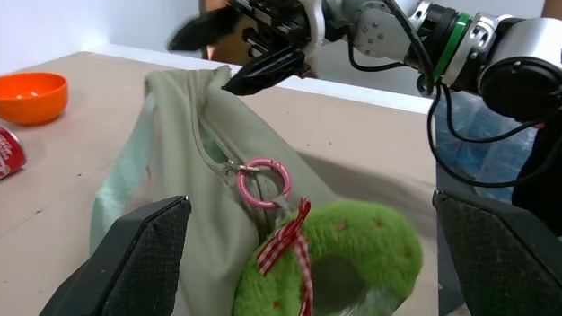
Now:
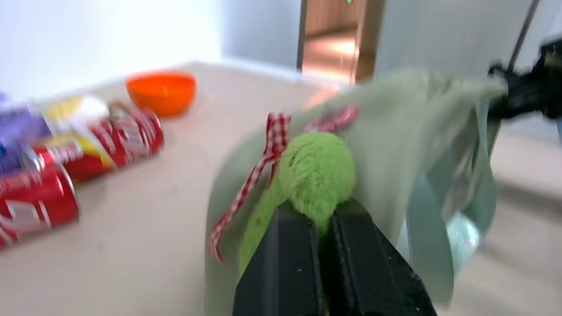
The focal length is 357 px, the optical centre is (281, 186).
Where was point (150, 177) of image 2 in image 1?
[11, 199]
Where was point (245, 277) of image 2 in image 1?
on the gripper
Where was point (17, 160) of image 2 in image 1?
out of view
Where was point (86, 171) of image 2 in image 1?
out of view
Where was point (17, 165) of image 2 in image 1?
out of view
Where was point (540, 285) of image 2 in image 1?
hidden
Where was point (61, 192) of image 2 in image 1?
out of view
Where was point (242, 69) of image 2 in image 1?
[131, 60]
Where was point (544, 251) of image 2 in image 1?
hidden
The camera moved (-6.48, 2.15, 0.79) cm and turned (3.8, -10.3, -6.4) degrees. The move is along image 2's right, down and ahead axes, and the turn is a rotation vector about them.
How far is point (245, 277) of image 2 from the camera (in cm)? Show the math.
In image 1: it moves with the camera, so can't triangulate
Depth ≈ 6.7 cm
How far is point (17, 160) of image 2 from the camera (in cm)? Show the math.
In image 1: out of view, so can't triangulate
Depth ≈ 34.7 cm
